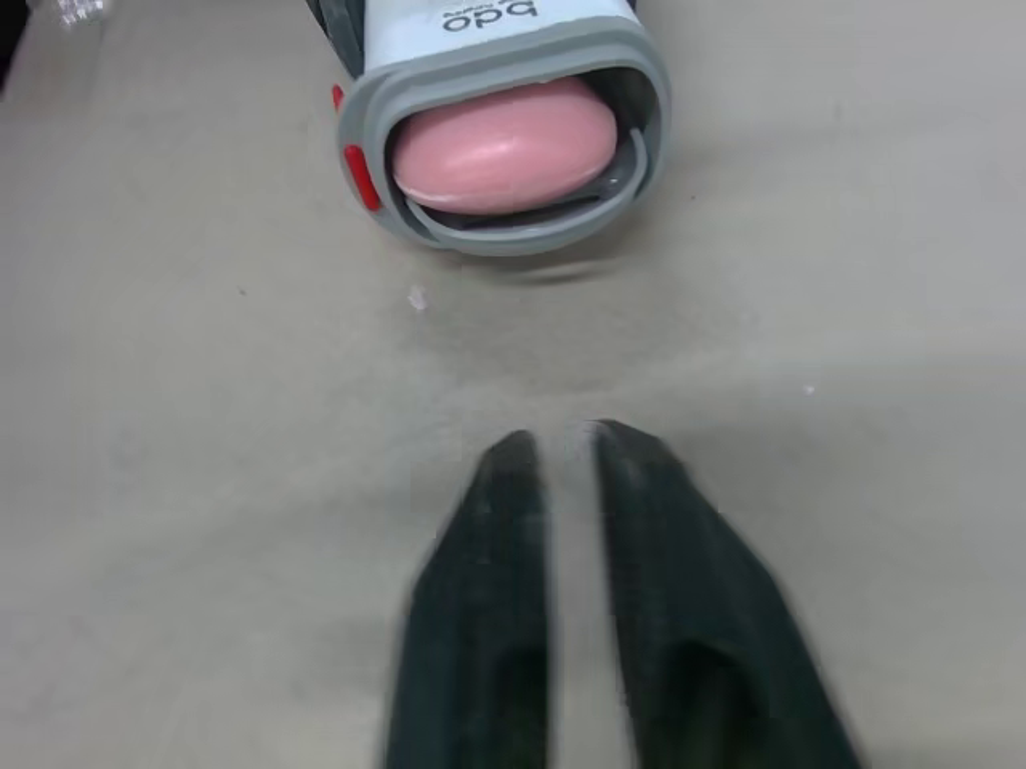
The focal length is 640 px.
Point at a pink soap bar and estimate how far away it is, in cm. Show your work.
Pixel: (507, 151)
Opposite edges: (397, 179), (616, 124)
Size in pixels = sqrt((616 - 397)^2 + (179 - 124)^2) = 226 px
Physical size: about 4.6 cm
Depth = focal length * physical size / size in pixels = 640 * 4.6 / 226 = 13.0 cm
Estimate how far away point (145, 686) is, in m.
0.123
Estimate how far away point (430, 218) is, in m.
0.139
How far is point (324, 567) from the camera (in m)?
0.130
